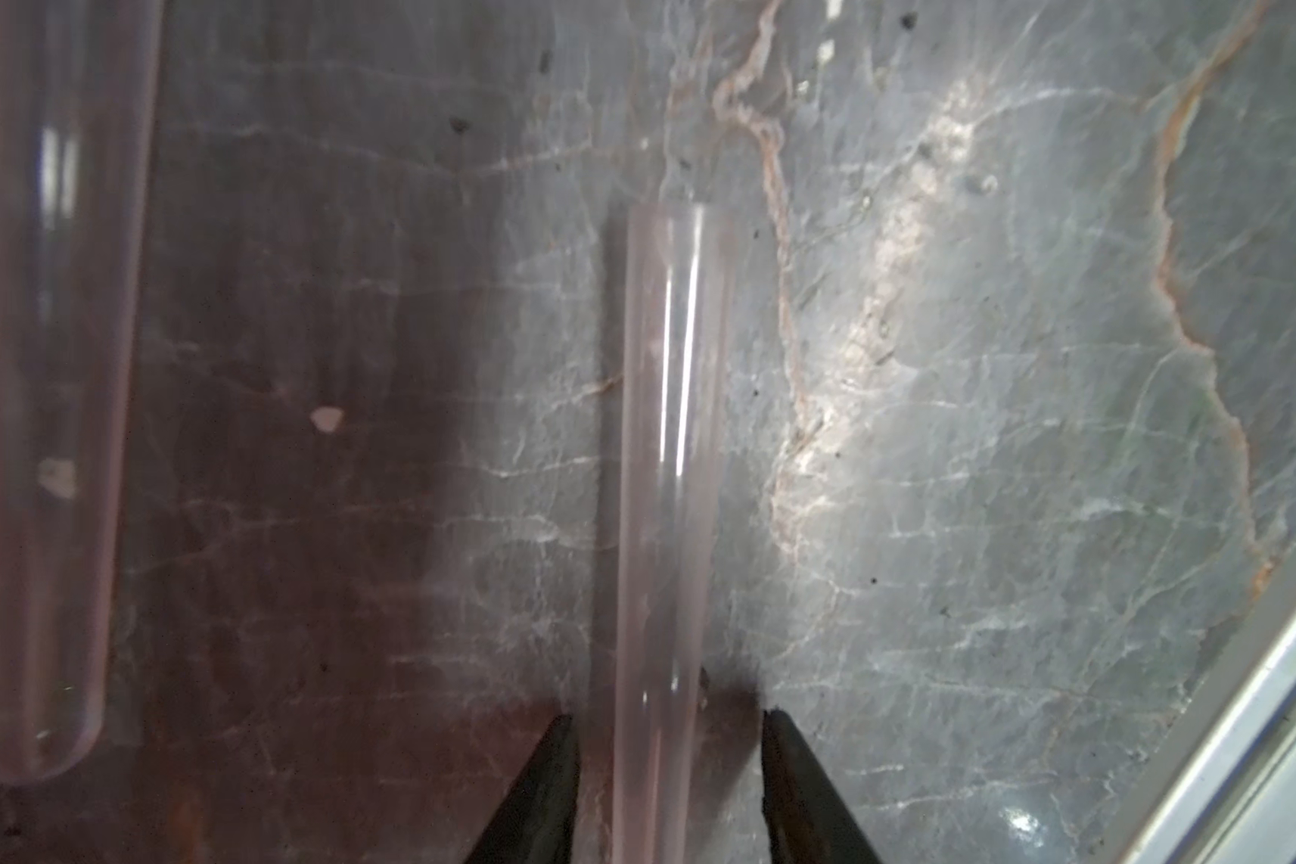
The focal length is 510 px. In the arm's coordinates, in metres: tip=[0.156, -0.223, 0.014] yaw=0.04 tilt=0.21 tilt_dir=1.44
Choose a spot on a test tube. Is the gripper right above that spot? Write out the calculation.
Test tube: at (73, 61)
Going straight down, the gripper lands at: (672, 720)
Offset right in the image ~ -0.081 m
Offset up in the image ~ 0.103 m
Image right, in the arm's axes = (cos(yaw), sin(yaw)) = (cos(0.04), sin(0.04)) = (0.999, 0.040)
Image up, in the arm's axes = (-sin(yaw), cos(yaw)) = (-0.040, 0.999)
Move = offset right * image right + offset up * image up = -0.081 * (0.999, 0.040) + 0.103 * (-0.040, 0.999) = (-0.085, 0.100) m
Target = tip + move = (0.156, -0.223) + (-0.085, 0.100) = (0.071, -0.123) m
Distance to move = sqrt((-0.085)**2 + 0.100**2) = 0.131 m
Lined up (within 0.02 m)? 0.131 >= 0.02, so no
